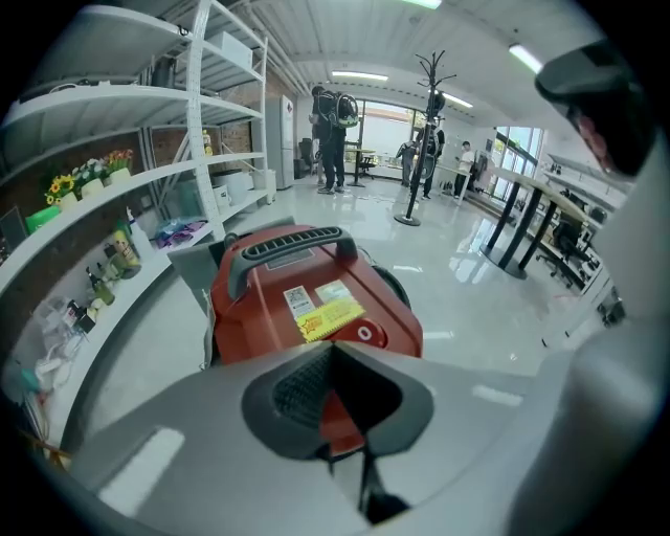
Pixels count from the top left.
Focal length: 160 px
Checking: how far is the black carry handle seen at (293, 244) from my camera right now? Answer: 0.4 feet
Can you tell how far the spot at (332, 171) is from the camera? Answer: 6.7 feet
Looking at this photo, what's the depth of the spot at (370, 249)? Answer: 3.3 feet
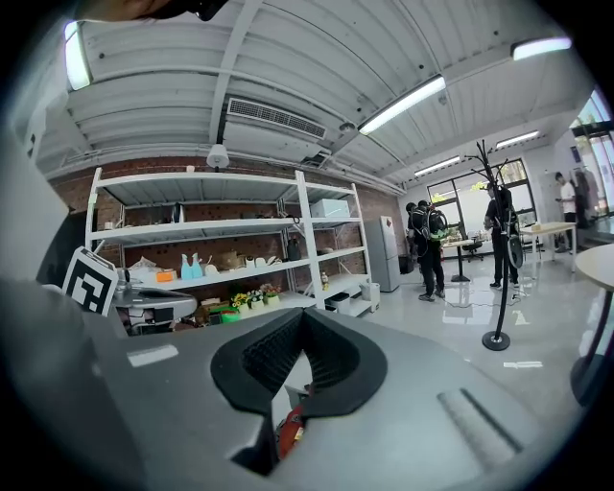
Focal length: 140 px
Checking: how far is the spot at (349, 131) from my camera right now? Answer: 6.1 feet
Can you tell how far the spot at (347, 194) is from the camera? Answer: 6.4 feet
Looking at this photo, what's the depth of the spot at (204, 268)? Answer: 3.4 feet
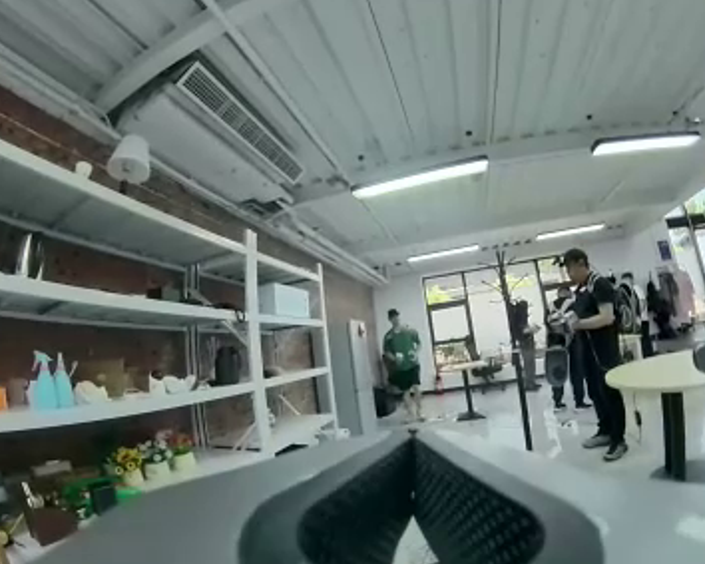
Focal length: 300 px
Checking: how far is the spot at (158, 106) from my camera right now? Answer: 4.8 feet
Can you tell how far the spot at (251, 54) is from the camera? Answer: 4.4 feet
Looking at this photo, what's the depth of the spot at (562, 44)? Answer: 4.4 feet
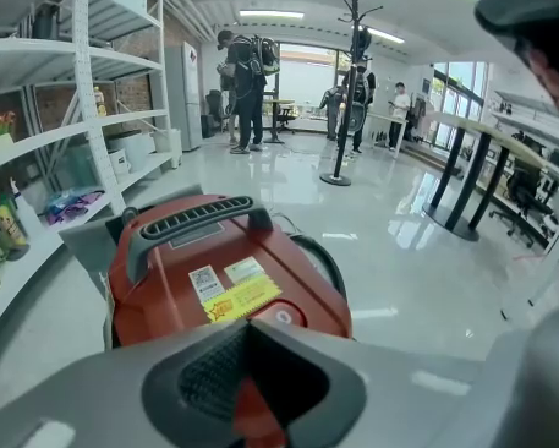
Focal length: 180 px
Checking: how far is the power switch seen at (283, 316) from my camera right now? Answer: 0.4 feet
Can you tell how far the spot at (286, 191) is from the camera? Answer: 4.3 feet
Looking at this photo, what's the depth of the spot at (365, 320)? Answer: 1.8 feet
